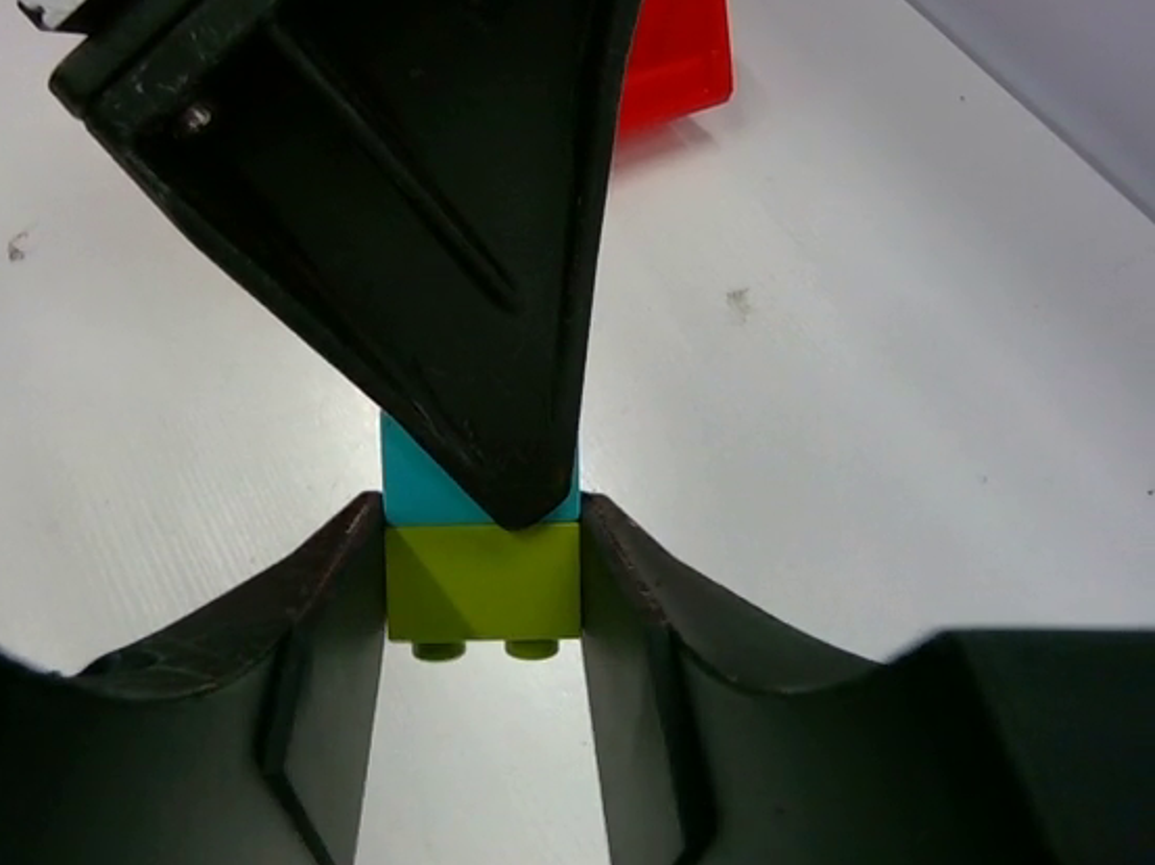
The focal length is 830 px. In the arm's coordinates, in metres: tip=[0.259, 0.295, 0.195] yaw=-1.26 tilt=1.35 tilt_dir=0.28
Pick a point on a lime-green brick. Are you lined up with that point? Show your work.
Lime-green brick: pixel (466, 583)
Going straight down, the gripper lands at: (479, 508)
Offset right in the image ≈ -0.003 m
Offset up in the image ≈ -0.017 m
Image right, in the arm's axes = (cos(yaw), sin(yaw)) = (cos(-1.26), sin(-1.26)) = (0.306, -0.952)
Image up, in the arm's axes = (-sin(yaw), cos(yaw)) = (0.952, 0.306)
Move = offset right × image right + offset up × image up = -0.003 × (0.306, -0.952) + (-0.017) × (0.952, 0.306) = (-0.017, -0.002) m
New position = tip + move = (0.259, 0.295) + (-0.017, -0.002) = (0.242, 0.293) m
Distance to move = √((-0.017)² + (-0.002)²) = 0.017 m
Lined up (within 0.02 m)? 0.017 < 0.02, so yes
